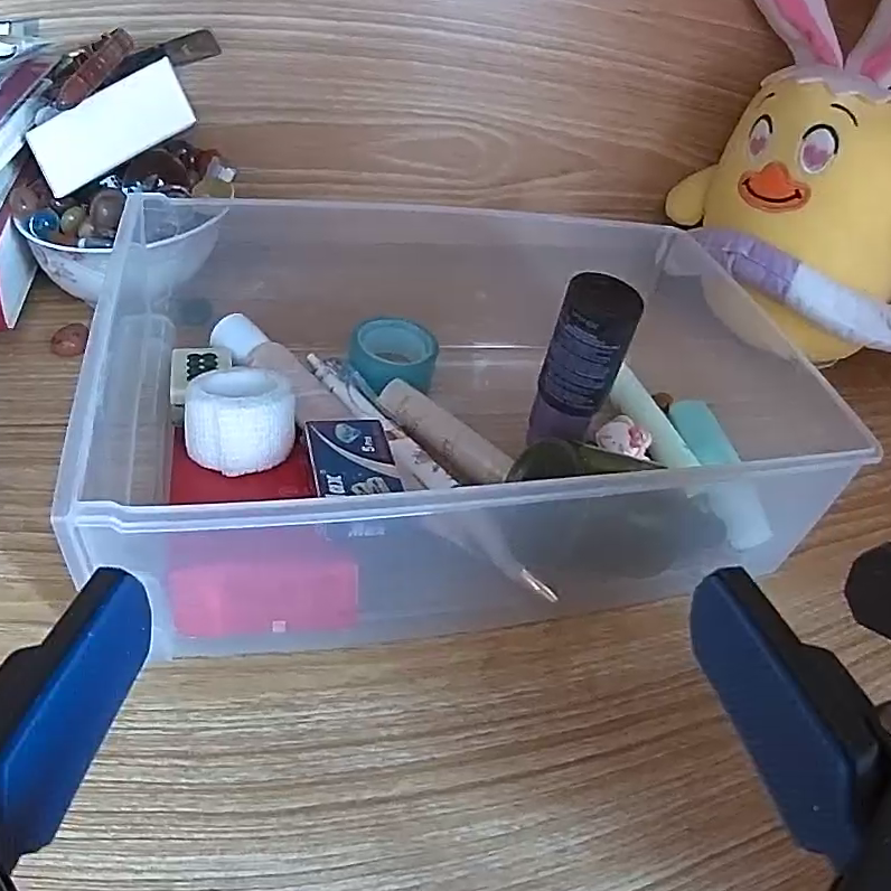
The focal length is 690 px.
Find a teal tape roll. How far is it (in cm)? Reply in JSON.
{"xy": [395, 355], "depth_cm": 30.8}
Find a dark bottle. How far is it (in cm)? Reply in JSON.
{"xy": [591, 355], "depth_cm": 21.6}
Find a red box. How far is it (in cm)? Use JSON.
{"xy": [261, 596], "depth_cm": 16.9}
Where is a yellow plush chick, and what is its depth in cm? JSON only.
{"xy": [826, 221], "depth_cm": 30.7}
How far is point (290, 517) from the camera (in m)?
0.148
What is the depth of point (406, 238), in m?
0.286
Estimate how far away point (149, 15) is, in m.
0.296
